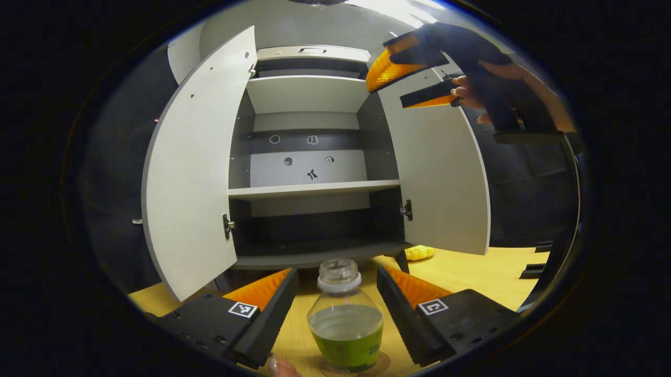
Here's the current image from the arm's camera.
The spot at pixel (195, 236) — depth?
roughly 19.0 cm
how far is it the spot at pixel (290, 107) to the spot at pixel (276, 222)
roughly 57.4 cm
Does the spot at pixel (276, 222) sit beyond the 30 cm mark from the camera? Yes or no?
yes
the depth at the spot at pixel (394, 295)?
roughly 9.0 cm
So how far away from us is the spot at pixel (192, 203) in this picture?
roughly 19.4 cm
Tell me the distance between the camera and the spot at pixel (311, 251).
roughly 47.6 cm
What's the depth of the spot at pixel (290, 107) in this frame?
roughly 65.5 cm
